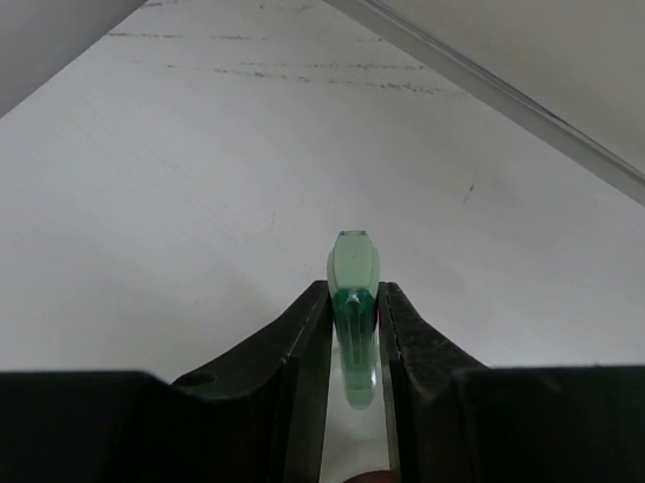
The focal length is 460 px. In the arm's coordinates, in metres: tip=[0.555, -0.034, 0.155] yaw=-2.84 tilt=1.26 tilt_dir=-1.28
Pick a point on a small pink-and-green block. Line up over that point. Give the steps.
Small pink-and-green block: pixel (348, 270)
Where the gripper would land: (354, 290)
Gap right in the image: about -0.002 m
Gap up in the image: about 0.002 m
Image right, in the arm's axes = (cos(yaw), sin(yaw)) = (cos(-2.84), sin(-2.84)) = (-0.955, -0.297)
Image up, in the arm's axes = (-sin(yaw), cos(yaw)) = (0.297, -0.955)
Move = gap right * image right + gap up * image up = -0.002 * (-0.955, -0.297) + 0.002 * (0.297, -0.955) = (0.003, -0.001) m
Target = tip + move = (0.555, -0.034) + (0.003, -0.001) = (0.558, -0.035) m
Length of the move = sqrt(0.003^2 + (-0.001)^2) = 0.003 m
Lined up before the move (within 0.02 m)? 0.003 < 0.02, so yes
